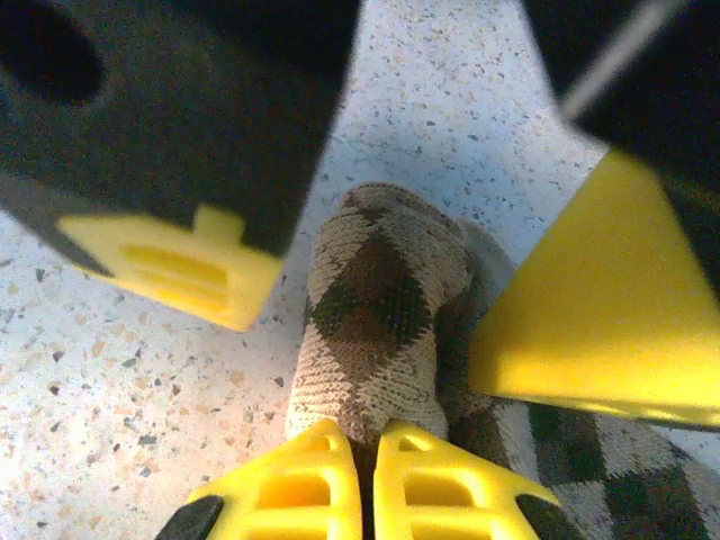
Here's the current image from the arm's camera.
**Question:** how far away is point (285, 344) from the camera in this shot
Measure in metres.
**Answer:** Approx. 0.127 metres

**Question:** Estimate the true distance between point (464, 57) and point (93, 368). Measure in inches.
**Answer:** Approx. 7.3 inches

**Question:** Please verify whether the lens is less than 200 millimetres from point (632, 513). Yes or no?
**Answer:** Yes

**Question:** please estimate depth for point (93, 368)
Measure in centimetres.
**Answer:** Approx. 11.1 centimetres

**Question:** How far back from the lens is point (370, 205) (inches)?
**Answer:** Approx. 4.4 inches

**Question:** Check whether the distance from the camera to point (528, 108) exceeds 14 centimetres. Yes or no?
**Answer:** Yes

